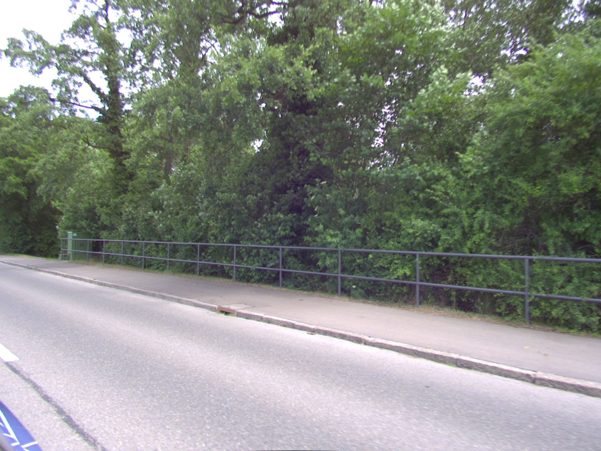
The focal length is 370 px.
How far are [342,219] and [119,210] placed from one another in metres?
13.6

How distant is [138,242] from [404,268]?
1146cm

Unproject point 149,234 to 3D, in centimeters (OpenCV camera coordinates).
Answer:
(-651, 38, 1603)

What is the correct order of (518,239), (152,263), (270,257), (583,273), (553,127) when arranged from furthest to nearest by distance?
(152,263), (270,257), (518,239), (553,127), (583,273)

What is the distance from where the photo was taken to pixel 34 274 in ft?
48.7

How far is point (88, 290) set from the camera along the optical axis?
1078cm

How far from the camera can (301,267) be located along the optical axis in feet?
33.7

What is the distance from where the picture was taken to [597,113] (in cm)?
582

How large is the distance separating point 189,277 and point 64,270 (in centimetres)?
705

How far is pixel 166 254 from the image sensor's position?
50.4ft

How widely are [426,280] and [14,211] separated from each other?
33174mm

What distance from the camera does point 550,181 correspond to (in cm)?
655

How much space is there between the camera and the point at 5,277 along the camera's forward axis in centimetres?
1379

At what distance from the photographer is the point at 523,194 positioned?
6810 millimetres

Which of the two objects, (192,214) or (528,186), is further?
(192,214)

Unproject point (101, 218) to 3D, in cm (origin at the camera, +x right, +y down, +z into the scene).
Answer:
(-1112, -39, 2086)

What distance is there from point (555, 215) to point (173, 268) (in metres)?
12.2

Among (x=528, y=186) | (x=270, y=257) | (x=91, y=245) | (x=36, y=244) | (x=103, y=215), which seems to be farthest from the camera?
(x=36, y=244)

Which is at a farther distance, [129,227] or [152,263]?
[129,227]

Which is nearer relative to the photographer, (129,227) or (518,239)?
(518,239)

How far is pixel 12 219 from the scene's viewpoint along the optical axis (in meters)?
27.8

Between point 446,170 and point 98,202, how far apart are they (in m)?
20.1

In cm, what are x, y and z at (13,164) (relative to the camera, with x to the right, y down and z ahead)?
(-2174, -445, 2811)
